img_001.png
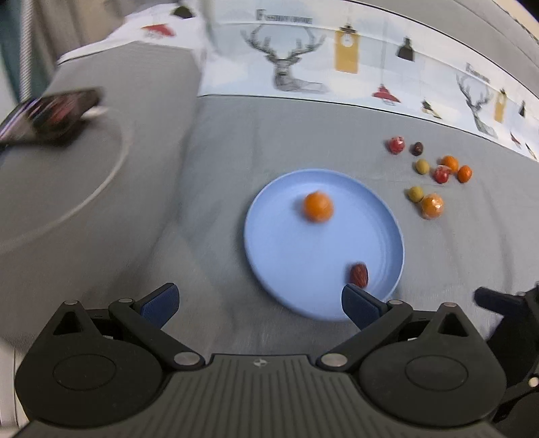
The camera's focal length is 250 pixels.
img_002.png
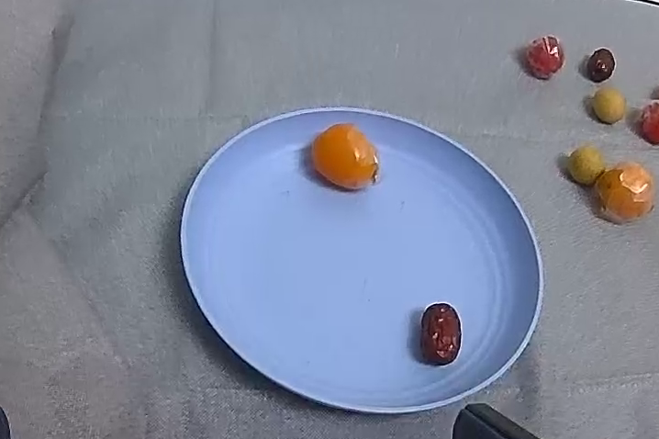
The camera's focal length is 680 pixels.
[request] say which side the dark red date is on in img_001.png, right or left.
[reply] Right.
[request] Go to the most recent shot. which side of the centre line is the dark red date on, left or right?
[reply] Right.
